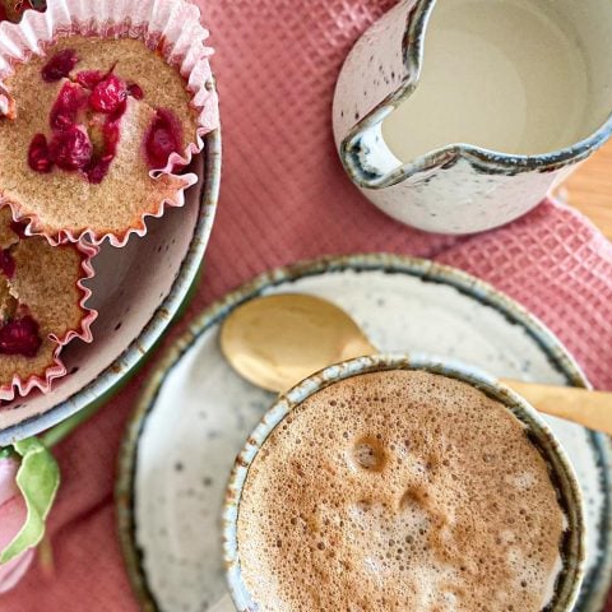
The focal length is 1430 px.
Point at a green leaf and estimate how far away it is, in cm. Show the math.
Pixel: (33, 494)
Opposite edges: (23, 551), (41, 443)
Apparent size = √((41 - 23)² + (551 - 443)²) = 109 px
True size ≈ 3.3 cm
Depth = focal length · true size / apparent size = 1430 · 3.3 / 109 = 43.3 cm
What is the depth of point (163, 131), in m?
0.388
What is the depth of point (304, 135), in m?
0.438
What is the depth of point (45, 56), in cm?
39.7
